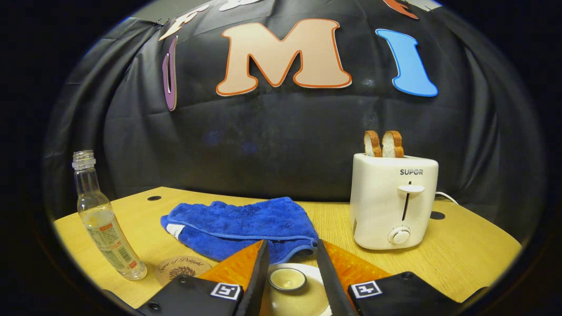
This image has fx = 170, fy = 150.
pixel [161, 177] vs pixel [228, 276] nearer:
pixel [228, 276]
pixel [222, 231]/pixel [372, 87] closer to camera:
pixel [222, 231]
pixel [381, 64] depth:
35cm
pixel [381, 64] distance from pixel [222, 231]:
60cm
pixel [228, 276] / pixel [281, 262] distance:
14cm
